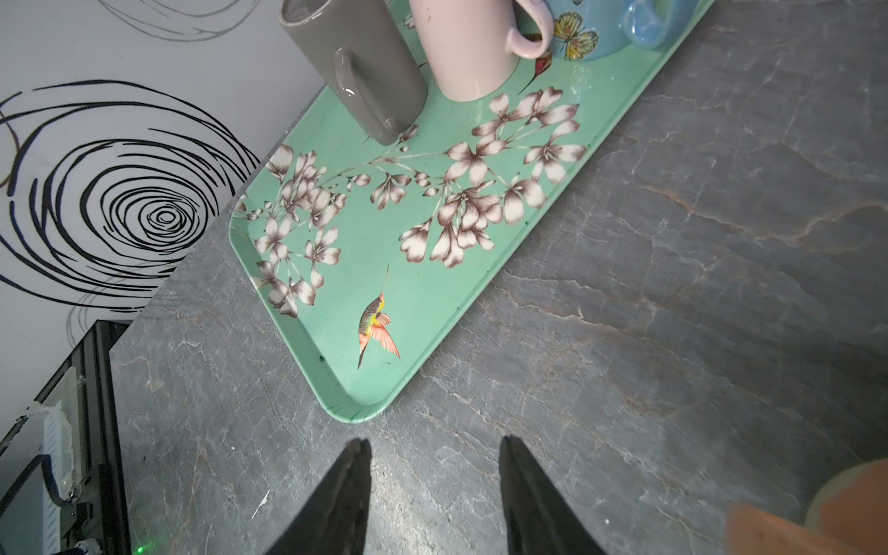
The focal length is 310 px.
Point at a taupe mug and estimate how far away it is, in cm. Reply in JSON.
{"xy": [355, 67], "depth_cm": 25.0}
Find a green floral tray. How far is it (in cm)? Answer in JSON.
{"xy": [433, 297], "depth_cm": 24.4}
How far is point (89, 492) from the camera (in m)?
0.334
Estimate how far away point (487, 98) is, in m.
0.279
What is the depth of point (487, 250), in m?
0.237
